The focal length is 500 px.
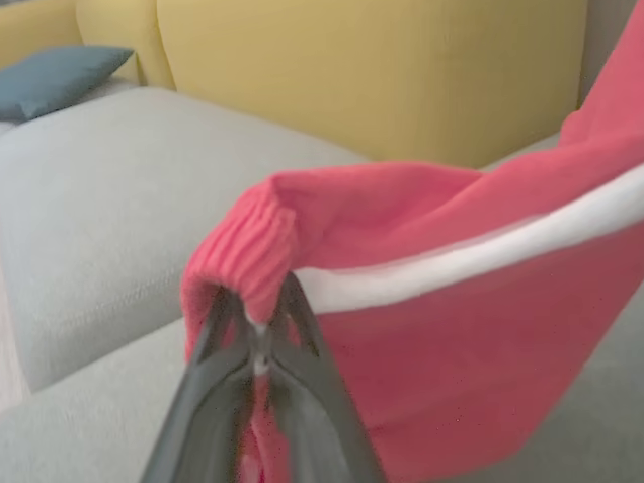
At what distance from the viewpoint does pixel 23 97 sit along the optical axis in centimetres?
135.3

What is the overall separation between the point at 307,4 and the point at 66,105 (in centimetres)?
97.3

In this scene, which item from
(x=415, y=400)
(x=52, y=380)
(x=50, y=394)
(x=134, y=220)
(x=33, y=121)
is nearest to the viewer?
(x=415, y=400)

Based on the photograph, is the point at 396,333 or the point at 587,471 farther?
the point at 587,471

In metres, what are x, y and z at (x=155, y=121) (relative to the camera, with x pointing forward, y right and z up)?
(1.071, -0.371, 0.270)

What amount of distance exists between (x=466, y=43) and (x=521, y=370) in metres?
0.581

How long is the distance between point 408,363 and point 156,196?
24.44 inches

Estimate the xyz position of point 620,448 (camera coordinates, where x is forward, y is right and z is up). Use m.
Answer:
(0.281, 0.159, -0.111)

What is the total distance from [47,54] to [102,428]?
1.666m

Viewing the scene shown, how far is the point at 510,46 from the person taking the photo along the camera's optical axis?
0.690m

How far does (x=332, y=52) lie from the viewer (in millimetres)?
816

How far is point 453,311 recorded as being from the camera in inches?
5.41

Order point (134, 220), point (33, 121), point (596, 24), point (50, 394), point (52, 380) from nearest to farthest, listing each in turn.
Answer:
point (50, 394)
point (52, 380)
point (134, 220)
point (596, 24)
point (33, 121)

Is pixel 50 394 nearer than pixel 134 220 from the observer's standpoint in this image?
Yes

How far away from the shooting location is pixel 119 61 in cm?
159.1

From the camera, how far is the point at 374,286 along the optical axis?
118mm

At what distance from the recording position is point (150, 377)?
38.2 cm

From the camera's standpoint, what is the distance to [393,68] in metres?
0.720

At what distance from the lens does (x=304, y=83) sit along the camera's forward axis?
0.918 meters

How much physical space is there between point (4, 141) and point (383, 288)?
1.443m

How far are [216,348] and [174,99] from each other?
1298 millimetres

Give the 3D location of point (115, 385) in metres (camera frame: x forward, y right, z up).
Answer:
(0.380, -0.165, -0.116)

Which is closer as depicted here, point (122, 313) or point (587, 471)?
point (587, 471)
